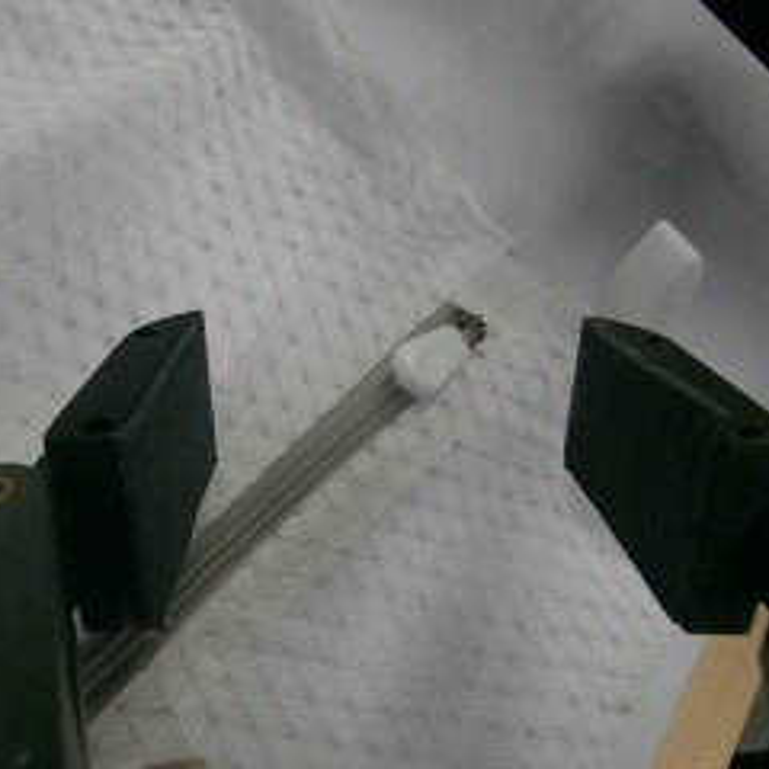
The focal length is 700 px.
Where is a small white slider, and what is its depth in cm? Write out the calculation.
Position in the image: (430, 363)
Edge pixels: (410, 340), (451, 381)
Size in pixels = sqrt((451 - 410)^2 + (381 - 340)^2) = 58 px
Real size: about 1.3 cm
Distance = focal length * real size / size in pixels = 700 * 1.3 / 58 = 15.7 cm
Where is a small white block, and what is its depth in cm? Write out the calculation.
Position in the image: (652, 270)
Edge pixels: (624, 261), (676, 313)
Size in pixels = sqrt((676 - 624)^2 + (313 - 261)^2) = 74 px
Real size: about 1.7 cm
Distance = focal length * real size / size in pixels = 700 * 1.7 / 74 = 16.1 cm
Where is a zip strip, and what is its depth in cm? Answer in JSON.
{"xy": [309, 459], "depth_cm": 13.7}
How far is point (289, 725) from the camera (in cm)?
11.8
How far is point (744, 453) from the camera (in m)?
0.076
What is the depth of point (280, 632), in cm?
12.3
